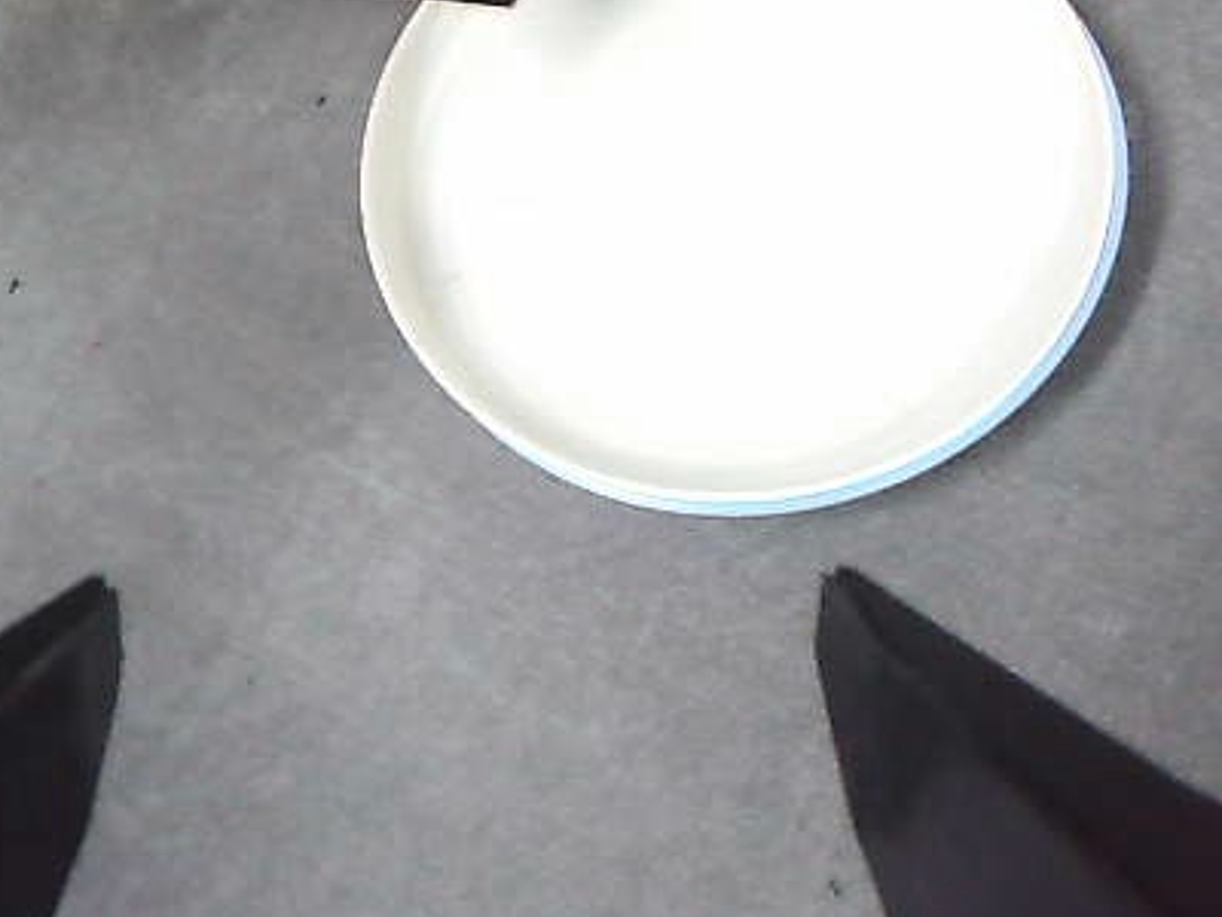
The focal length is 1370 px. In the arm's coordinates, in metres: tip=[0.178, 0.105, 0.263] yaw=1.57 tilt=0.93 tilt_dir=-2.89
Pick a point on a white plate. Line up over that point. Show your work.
White plate: pixel (750, 175)
Going straight down, the gripper lands at: (794, 912)
Offset right in the image ≈ 0.011 m (measured parallel to the ground, though from here the point appears left of the landing spot)
Offset up in the image ≈ 0.194 m
Image right, in the arm's axes = (cos(yaw), sin(yaw)) = (cos(1.57), sin(1.57)) = (0.001, 1.000)
Image up, in the arm's axes = (-sin(yaw), cos(yaw)) = (-1.000, 0.001)
Move = offset right × image right + offset up × image up = 0.011 × (0.001, 1.000) + 0.194 × (-1.000, 0.001) = (-0.194, 0.011) m
Target = tip + move = (0.178, 0.105) + (-0.194, 0.011) = (-0.016, 0.116) m
Length of the move = √((-0.194)² + 0.011²) = 0.194 m
Lined up already (within 0.02 m)? 0.194 ≥ 0.02, so no
